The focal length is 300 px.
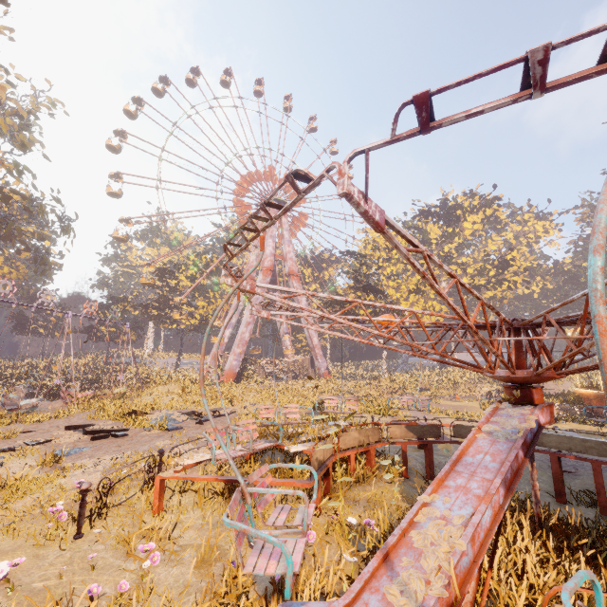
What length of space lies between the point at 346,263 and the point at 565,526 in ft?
125

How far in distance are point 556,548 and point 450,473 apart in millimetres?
2182

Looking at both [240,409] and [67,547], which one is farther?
[240,409]

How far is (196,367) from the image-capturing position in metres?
57.8

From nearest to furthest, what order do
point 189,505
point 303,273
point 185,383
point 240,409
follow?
point 189,505, point 240,409, point 185,383, point 303,273

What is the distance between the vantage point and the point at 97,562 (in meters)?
3.87

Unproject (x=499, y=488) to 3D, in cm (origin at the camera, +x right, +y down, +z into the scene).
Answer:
(218, 207, 338)

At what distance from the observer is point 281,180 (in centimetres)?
5097

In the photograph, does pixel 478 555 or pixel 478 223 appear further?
pixel 478 223

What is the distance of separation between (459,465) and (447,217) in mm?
50489

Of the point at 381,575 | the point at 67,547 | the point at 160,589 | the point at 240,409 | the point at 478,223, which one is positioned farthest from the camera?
the point at 478,223

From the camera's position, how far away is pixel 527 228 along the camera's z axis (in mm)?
61031

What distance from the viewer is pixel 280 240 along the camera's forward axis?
46594 mm

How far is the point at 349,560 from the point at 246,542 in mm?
1765

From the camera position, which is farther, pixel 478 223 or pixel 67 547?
pixel 478 223

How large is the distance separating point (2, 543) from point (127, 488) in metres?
2.09

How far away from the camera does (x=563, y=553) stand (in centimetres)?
398

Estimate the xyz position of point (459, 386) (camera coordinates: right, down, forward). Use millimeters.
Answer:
(18651, 9921, 36281)

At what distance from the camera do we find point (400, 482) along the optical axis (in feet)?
23.1

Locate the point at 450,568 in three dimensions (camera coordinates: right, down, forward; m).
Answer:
(1.20, 2.15, 2.46)

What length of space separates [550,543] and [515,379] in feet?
7.00

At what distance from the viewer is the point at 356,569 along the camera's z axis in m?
4.04

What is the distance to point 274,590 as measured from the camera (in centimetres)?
315
